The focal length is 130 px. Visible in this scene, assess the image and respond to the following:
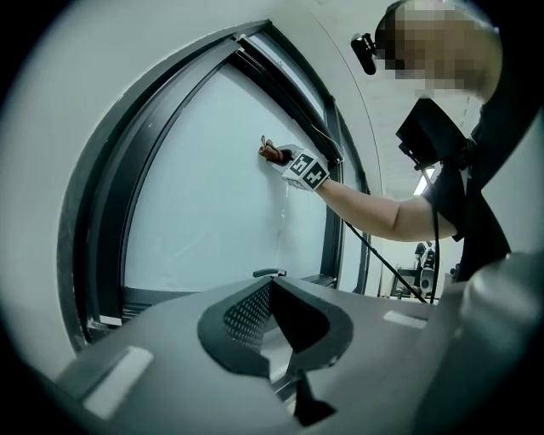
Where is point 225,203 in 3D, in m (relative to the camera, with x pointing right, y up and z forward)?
(-0.117, 0.031, 0.310)

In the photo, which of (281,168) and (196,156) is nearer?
(196,156)

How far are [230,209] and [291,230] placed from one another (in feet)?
0.873

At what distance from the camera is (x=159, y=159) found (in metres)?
0.200

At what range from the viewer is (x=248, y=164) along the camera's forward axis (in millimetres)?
363

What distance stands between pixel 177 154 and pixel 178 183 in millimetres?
66

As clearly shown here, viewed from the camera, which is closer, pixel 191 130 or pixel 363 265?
pixel 191 130

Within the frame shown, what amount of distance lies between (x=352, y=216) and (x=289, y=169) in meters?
0.209

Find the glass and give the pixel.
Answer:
[205,194]

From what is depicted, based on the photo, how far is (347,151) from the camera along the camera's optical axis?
5.571ft

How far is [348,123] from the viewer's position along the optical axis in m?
1.325

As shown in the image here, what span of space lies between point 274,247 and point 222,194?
238 mm

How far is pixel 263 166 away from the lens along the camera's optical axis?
0.404 metres

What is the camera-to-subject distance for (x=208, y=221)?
10.93 inches

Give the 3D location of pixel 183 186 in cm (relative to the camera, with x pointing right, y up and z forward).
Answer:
(-19.1, 6.3, 23.9)

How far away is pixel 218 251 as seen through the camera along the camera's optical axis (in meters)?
0.289

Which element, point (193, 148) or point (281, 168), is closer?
point (193, 148)

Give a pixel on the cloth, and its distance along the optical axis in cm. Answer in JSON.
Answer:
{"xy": [270, 152], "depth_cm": 35.9}

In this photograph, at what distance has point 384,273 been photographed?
2.263 m
